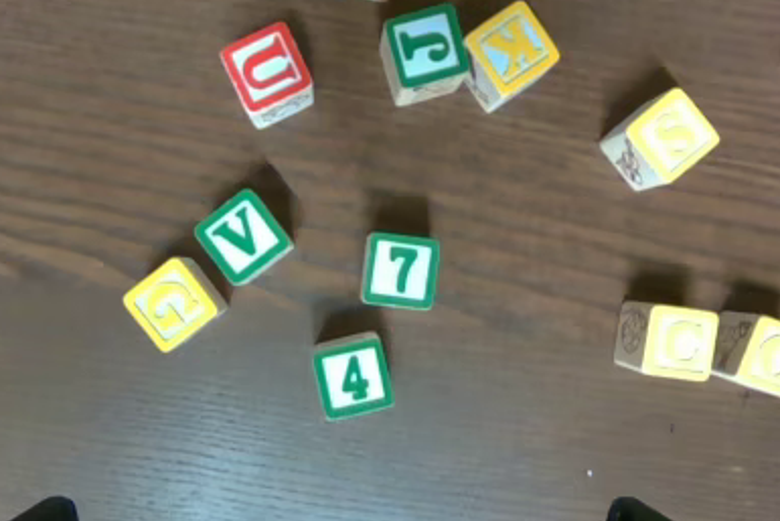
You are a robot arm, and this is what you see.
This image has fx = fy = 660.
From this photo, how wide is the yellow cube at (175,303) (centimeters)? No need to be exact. Probably around 3 centimeters.
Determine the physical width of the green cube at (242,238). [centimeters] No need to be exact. Best guess: 3 centimeters.
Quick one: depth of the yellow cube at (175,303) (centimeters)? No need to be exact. Maybe 28 centimeters.
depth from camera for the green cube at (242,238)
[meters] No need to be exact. The depth is 0.28 meters.
